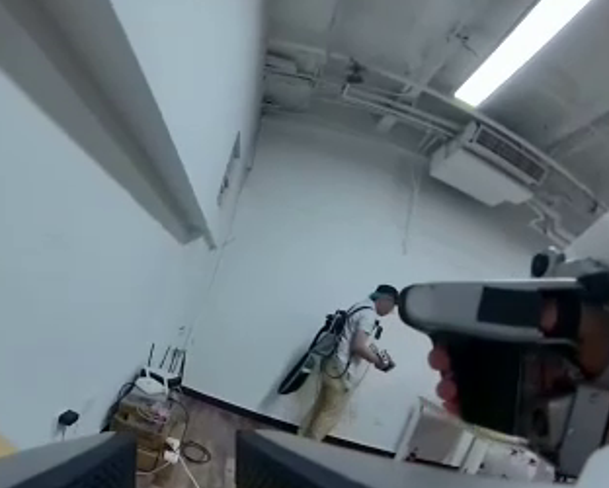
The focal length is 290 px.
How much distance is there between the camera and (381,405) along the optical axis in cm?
302.9

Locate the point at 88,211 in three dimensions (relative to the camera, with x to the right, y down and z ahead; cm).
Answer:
(-63.8, -12.1, 73.7)

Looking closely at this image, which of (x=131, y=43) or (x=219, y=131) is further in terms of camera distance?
(x=219, y=131)

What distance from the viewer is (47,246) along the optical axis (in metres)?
0.569

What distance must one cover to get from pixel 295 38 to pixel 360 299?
8.184 ft

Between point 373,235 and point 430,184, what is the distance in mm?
1022

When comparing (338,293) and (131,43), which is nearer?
(131,43)

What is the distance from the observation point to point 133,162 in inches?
37.83

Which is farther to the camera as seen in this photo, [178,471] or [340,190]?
[340,190]

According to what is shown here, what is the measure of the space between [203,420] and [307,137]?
10.304 ft

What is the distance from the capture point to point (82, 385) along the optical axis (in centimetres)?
92.1

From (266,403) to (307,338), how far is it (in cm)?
78.8

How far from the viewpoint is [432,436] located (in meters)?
2.968

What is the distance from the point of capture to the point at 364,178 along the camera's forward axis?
3.459 m

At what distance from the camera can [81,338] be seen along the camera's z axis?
84.2 cm

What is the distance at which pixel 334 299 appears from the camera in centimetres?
310.4

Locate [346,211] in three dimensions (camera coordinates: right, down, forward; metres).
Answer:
(0.450, -0.343, 3.323)

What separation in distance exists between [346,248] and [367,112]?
1.540 m

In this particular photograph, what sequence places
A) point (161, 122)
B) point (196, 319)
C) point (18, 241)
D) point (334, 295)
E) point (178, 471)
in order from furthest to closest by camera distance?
point (334, 295), point (196, 319), point (178, 471), point (161, 122), point (18, 241)

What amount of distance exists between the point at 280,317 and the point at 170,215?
1700mm

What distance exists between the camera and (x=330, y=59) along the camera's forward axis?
2.574m

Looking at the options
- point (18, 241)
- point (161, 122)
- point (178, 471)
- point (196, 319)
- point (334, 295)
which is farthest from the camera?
point (334, 295)

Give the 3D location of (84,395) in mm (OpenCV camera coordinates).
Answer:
(-943, 684, 954)
